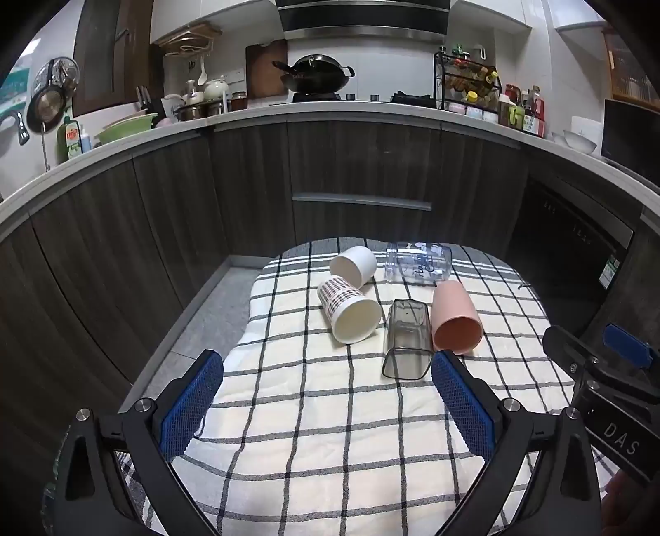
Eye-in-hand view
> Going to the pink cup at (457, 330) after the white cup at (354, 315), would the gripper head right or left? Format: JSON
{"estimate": "right"}
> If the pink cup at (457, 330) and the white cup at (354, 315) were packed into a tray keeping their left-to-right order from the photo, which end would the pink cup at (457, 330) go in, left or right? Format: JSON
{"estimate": "right"}
